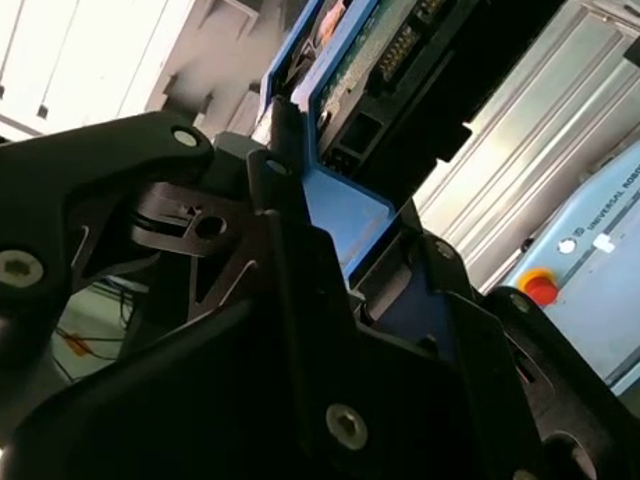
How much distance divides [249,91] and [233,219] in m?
0.37

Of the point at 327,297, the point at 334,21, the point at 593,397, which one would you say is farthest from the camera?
the point at 334,21

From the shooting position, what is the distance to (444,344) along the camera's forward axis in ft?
0.33

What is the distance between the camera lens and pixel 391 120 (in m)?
0.13

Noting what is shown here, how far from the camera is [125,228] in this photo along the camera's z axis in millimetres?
103

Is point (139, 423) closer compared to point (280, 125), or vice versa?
point (139, 423)

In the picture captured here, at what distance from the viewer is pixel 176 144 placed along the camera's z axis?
0.10 metres

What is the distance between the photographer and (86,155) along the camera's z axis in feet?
0.29

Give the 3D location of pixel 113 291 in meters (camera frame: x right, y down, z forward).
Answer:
(-0.555, 0.138, 1.463)

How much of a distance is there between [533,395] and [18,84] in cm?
49.1

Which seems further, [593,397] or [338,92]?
[338,92]

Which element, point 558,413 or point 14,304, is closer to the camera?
point 14,304

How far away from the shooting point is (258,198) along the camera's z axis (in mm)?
103

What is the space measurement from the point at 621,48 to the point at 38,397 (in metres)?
0.52

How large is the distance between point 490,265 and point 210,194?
0.53 m

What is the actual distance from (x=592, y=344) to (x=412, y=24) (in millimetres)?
596

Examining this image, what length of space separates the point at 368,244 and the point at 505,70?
52mm

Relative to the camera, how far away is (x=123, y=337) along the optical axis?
155.6 centimetres

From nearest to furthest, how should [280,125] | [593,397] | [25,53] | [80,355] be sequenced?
[593,397] < [280,125] < [25,53] < [80,355]

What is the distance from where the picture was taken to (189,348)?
74 millimetres

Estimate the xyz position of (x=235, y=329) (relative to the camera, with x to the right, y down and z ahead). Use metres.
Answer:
(-0.012, 0.013, 0.081)

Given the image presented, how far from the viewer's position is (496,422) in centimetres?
8.3

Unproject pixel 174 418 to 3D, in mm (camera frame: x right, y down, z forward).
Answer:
(-17, 21, 65)
